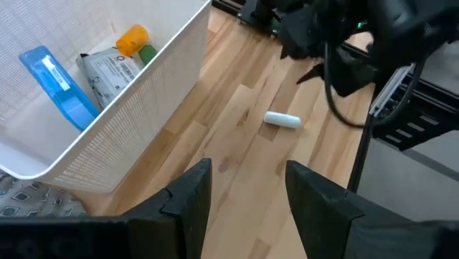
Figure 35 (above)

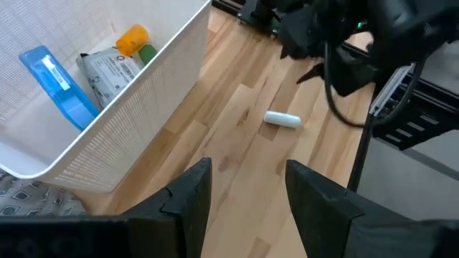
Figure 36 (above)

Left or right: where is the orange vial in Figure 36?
left
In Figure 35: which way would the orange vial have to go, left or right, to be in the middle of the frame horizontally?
right
